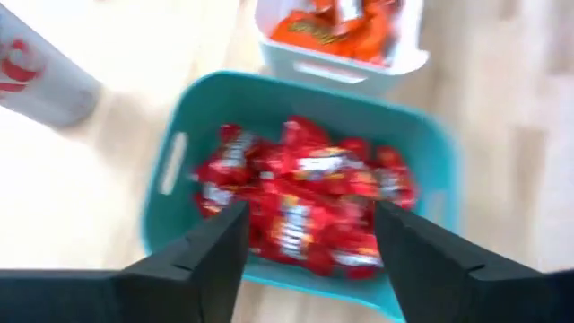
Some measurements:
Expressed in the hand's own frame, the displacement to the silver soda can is 201 mm left, 33 mm up and 137 mm forward.
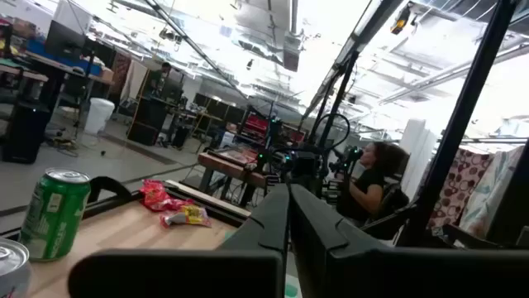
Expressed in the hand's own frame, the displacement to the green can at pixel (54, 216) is 300 mm left, 151 mm down and 211 mm forward.
